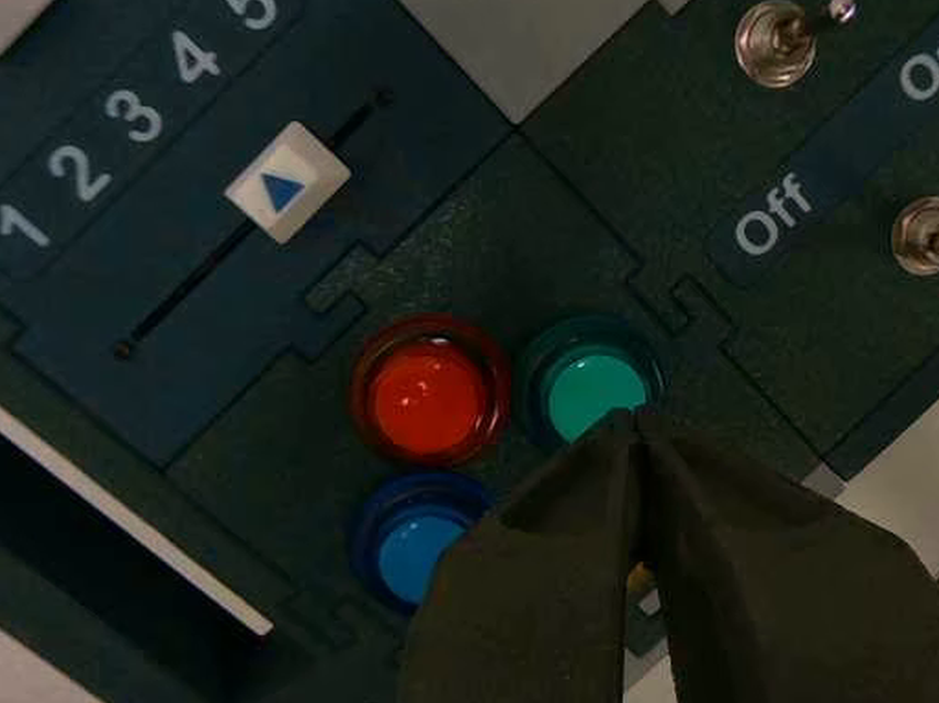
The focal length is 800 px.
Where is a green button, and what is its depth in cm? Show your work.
Pixel: (598, 384)
Opposite edges: (547, 410), (633, 365)
Apparent span = √((633 - 547)² + (410 - 365)²) = 97 px
Actual span ≈ 1.9 cm
Depth = focal length · actual span / apparent span = 800 · 1.9 / 97 = 15.7 cm
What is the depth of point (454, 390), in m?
0.155
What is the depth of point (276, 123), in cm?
15.0
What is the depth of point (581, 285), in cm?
16.5
